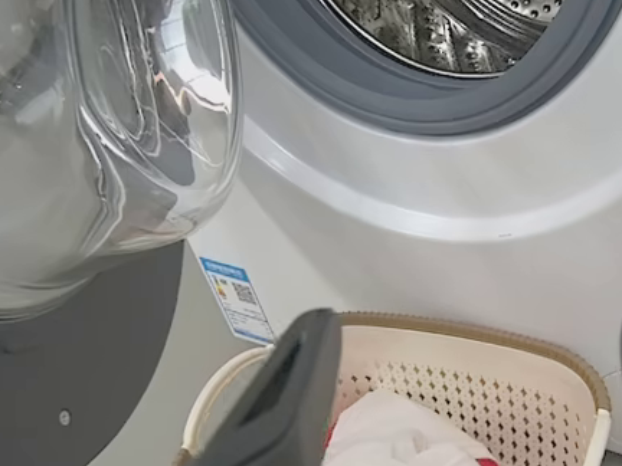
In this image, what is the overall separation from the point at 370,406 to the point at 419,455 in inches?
4.06

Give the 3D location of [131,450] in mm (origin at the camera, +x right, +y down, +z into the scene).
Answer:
(-186, 232, 789)

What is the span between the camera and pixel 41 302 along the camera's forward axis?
0.36 m

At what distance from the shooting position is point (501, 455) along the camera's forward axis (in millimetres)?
622

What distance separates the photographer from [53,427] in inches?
14.63

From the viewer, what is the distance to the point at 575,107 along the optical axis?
17.24 inches

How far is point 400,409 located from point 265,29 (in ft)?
1.07

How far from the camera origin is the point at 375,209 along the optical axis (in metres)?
0.59

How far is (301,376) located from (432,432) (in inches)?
19.41

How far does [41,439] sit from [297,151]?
1.081 feet

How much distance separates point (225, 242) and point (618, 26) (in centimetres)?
45.7

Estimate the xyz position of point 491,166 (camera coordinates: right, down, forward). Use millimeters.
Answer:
(130, -49, 505)

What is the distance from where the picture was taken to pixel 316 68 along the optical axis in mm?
569

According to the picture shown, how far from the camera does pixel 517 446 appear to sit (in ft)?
1.98

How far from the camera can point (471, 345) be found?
580 millimetres

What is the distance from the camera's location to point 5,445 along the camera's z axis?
345 millimetres

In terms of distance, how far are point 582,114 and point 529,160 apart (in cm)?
5.6

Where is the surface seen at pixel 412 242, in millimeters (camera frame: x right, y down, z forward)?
(82, 8, 573)
